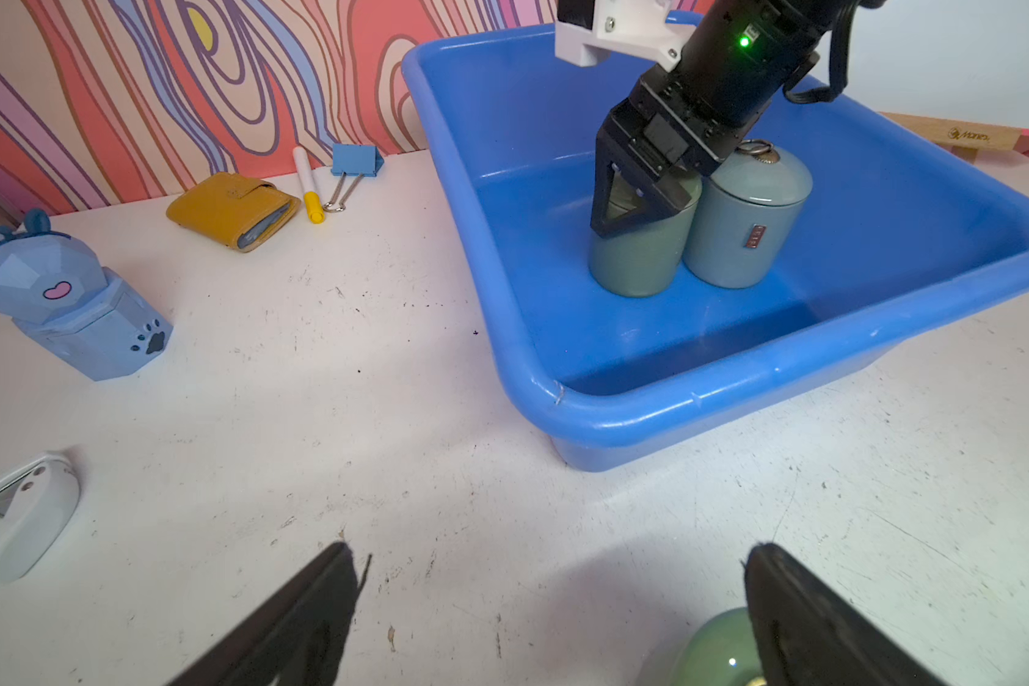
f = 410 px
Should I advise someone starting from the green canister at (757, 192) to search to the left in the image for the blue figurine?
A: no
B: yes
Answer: B
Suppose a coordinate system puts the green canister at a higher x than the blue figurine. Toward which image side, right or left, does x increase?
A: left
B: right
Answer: B
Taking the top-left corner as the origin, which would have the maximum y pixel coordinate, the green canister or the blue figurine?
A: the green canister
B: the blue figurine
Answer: B
